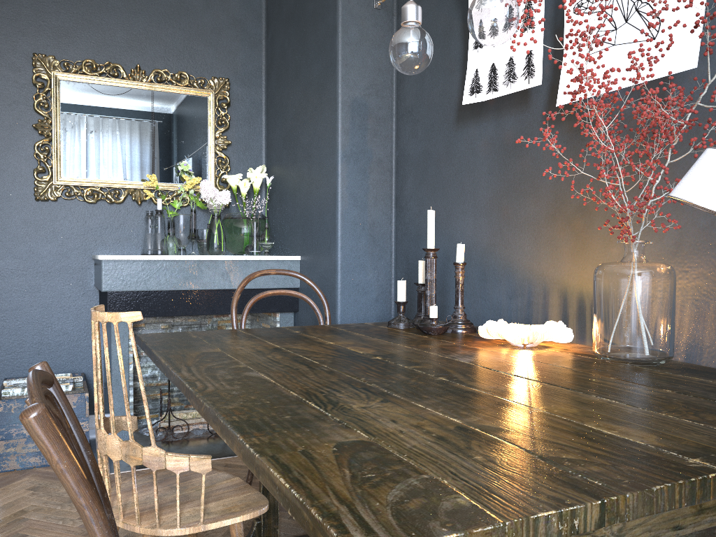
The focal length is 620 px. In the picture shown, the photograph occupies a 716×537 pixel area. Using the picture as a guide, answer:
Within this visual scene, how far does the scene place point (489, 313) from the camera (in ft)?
7.72

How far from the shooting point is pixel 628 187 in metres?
1.77

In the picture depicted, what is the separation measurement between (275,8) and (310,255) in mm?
1562

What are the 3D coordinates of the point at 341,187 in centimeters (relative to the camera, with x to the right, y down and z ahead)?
(-8, -42, 287)

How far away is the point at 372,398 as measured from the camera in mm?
1089

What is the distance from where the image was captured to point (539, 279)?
2105 mm

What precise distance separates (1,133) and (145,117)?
0.73m

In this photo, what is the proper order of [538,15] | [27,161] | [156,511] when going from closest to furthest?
1. [156,511]
2. [538,15]
3. [27,161]

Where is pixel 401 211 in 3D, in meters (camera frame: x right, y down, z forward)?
(0.21, -0.32, 2.94)

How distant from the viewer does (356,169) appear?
2.90 m

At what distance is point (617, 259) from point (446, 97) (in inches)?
44.0

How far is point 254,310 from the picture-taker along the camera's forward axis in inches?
128

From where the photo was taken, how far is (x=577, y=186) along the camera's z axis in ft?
6.38

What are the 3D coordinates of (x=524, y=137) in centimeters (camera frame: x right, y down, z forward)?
(58, -49, 216)

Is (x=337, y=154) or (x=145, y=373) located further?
(x=145, y=373)

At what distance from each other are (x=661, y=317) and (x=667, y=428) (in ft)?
1.82

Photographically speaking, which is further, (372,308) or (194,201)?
(194,201)

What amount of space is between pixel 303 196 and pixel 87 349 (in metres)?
1.48

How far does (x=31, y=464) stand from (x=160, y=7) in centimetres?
252

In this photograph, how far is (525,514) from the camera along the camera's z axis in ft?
1.97

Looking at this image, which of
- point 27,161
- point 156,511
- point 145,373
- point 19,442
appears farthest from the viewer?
point 145,373

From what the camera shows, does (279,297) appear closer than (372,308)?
No

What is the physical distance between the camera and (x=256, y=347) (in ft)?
5.53
